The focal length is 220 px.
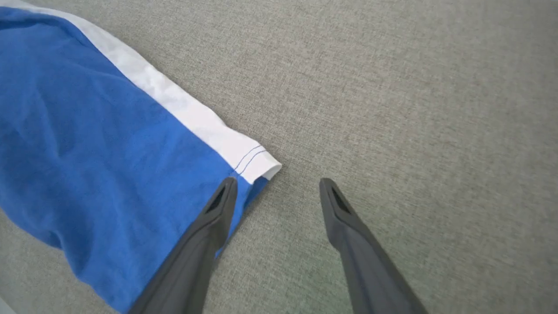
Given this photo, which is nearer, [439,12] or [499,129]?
[499,129]

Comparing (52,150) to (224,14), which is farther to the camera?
(224,14)

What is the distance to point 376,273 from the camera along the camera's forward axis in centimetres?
6.5

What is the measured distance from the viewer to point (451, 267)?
4.71 inches

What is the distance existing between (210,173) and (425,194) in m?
0.133

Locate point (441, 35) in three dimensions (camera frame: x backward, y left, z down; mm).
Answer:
(-167, -132, -97)

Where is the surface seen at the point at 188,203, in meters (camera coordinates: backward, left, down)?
(-0.133, 0.056, 0.030)

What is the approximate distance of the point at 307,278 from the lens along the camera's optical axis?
0.411 ft

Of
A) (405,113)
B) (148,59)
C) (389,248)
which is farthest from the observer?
(148,59)

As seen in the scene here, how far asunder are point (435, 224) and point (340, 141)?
7.5 cm

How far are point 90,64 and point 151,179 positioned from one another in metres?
0.103

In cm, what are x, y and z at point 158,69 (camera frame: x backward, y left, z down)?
(-17.2, 9.6, -7.0)

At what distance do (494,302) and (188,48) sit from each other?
0.269 meters

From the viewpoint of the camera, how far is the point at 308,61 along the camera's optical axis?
0.164 m

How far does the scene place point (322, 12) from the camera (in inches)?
7.13

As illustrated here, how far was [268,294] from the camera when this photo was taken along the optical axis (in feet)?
0.414

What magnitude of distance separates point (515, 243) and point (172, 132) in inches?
8.79

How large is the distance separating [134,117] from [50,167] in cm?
6.7

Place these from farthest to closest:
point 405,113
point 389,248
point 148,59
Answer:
point 148,59
point 405,113
point 389,248

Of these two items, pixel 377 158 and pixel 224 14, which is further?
pixel 224 14

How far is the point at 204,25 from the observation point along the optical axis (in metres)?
0.184

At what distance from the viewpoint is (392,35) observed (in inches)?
6.64

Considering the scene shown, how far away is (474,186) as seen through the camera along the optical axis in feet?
0.426
